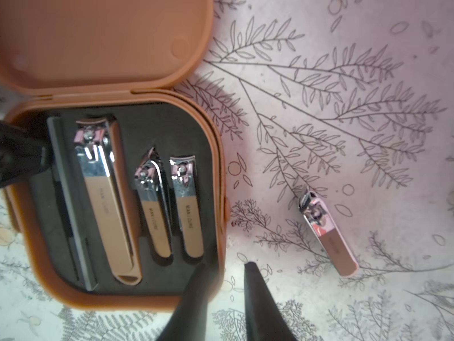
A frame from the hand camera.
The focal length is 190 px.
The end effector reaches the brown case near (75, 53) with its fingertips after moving 7.1 cm left, 9.2 cm up and 3.9 cm forward.
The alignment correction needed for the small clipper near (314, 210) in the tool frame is 4.4 cm right and 2.7 cm up.
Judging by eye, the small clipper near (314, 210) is 9.7 cm from the camera.
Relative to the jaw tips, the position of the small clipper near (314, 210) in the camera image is higher.
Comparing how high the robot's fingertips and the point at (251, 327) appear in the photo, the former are higher.
